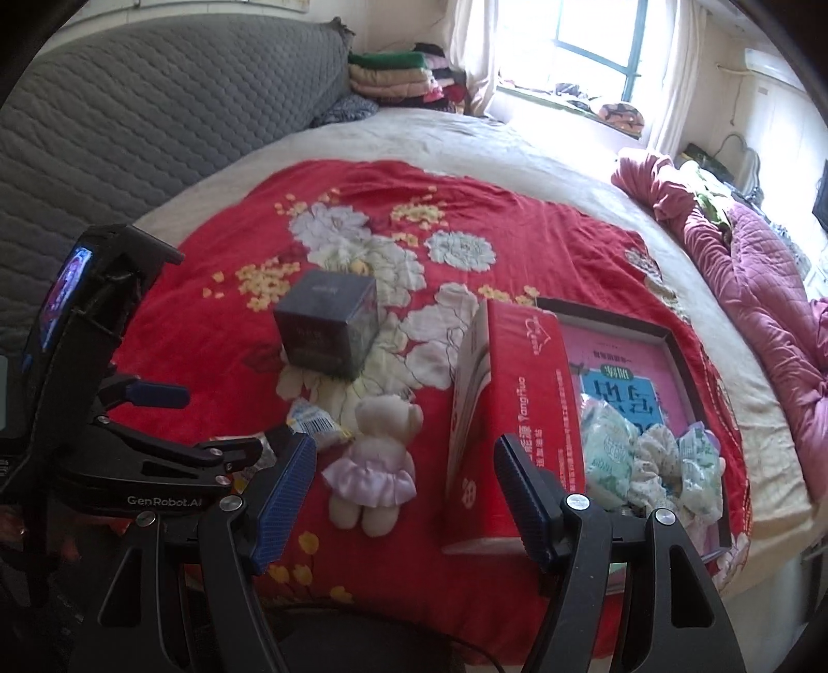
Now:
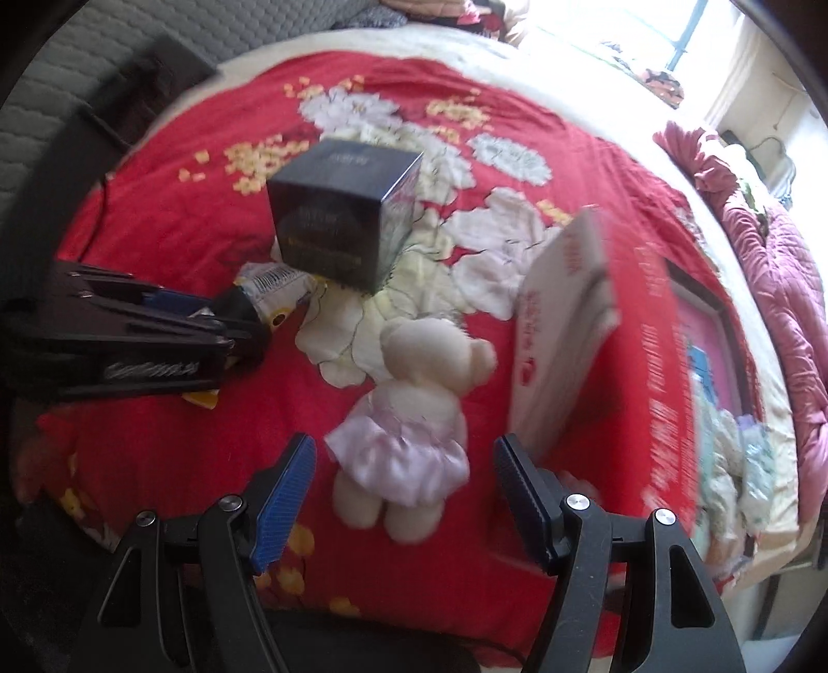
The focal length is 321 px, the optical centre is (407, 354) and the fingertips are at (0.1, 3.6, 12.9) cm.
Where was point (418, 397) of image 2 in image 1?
[376, 443]
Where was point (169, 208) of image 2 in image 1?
[199, 322]
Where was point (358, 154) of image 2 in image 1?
[331, 285]
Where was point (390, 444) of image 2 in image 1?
[360, 472]
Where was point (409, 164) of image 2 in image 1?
[364, 292]
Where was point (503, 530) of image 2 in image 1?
[452, 531]
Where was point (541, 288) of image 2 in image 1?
[462, 364]
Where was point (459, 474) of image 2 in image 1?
[407, 490]
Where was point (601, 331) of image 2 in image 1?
[481, 389]
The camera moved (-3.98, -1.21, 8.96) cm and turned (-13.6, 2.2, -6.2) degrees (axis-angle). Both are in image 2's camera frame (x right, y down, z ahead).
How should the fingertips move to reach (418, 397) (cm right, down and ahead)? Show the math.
Same point in image 1: (376, 443)
Lens distortion: small
With the camera's turn undone = (376, 443) rotated by (13.6, -2.2, 6.2) degrees = (360, 361)
Parallax in x = 360 - 418 = -58 px
Pixels from centre = 360 - 407 = -47 px
Depth = (focal length * move right - pixels from centre * move ahead) / parallax = (321 * (-3.98) - (-47) * 8.96) / (-58) = (-1277.58 - (-421.12)) / (-58) = -856.46 / (-58) = 14.8 cm
Right of the camera = (x - centre x) * depth / focal length = (418 - 407) * 14.8 / 321 = 0.5 cm
Down from the camera = (y - centre y) * depth / focal length = (397 - 354) * 14.8 / 321 = 2.0 cm
Offset = (right, down, depth) - fingertips = (0.5, 2.0, 14.8) - (0.1, 3.6, 12.9) = (0.4, -1.6, 1.9) cm
Is that point where the fingertips would close? no
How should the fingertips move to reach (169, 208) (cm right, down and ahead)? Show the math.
Same point in image 1: (199, 322)
Lens distortion: too large to triangulate
Estimated depth ~ 19.3 cm
Right of the camera ~ -20.1 cm
Down from the camera ~ -12.3 cm
Offset = (right, down, depth) - fingertips = (-20.1, -12.3, 19.3) - (0.1, 3.6, 12.9) = (-20.2, -15.9, 6.4) cm
Is that point where the fingertips would close? no
